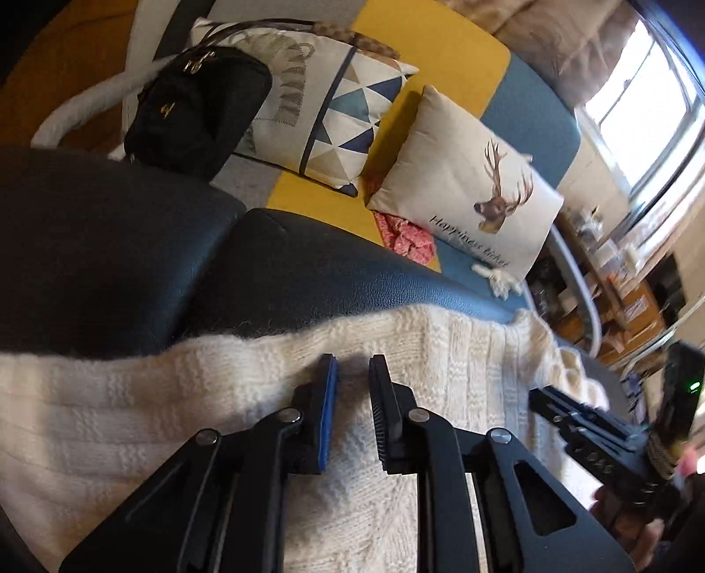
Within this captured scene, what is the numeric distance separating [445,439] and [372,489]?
0.150 feet

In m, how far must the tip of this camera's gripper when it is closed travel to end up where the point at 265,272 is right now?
0.066

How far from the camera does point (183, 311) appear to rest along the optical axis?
0.114 metres

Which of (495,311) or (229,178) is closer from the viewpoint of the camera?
(495,311)

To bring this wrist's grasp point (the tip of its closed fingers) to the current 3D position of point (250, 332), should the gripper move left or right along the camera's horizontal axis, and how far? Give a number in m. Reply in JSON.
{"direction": "left", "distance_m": 0.045}

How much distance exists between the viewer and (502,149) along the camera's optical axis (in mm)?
479

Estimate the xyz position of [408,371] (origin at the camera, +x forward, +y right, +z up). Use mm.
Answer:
(120, 28, -36)

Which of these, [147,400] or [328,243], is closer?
[147,400]

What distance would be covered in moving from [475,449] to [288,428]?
54 millimetres

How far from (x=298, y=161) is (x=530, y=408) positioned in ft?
1.742

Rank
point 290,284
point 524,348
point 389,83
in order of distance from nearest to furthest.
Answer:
point 290,284 < point 524,348 < point 389,83

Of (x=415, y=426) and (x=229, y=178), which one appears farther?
(x=229, y=178)

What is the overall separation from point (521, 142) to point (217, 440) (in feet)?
2.680

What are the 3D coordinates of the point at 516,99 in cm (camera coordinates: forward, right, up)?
(46.0, 43.7, 50.1)

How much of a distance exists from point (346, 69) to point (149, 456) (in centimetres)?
54.9

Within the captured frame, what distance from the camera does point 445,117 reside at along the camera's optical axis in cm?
44.6

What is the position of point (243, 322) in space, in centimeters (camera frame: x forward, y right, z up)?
(12.2, -4.9, -1.4)

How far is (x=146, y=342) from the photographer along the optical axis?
0.313 ft

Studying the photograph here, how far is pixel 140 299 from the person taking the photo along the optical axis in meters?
0.103

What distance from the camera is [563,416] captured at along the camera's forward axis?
0.441 ft

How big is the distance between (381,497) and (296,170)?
0.551 m

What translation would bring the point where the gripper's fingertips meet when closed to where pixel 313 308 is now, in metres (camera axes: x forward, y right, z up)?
(0.007, -0.017, 0.027)

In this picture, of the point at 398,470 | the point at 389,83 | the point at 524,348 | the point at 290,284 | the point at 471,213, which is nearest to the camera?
the point at 398,470

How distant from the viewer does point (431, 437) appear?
2.50 inches

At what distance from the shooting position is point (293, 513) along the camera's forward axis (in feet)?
0.224

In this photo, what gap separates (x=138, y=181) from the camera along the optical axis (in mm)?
138

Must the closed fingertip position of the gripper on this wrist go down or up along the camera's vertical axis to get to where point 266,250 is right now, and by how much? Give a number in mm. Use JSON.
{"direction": "up", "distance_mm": 60}
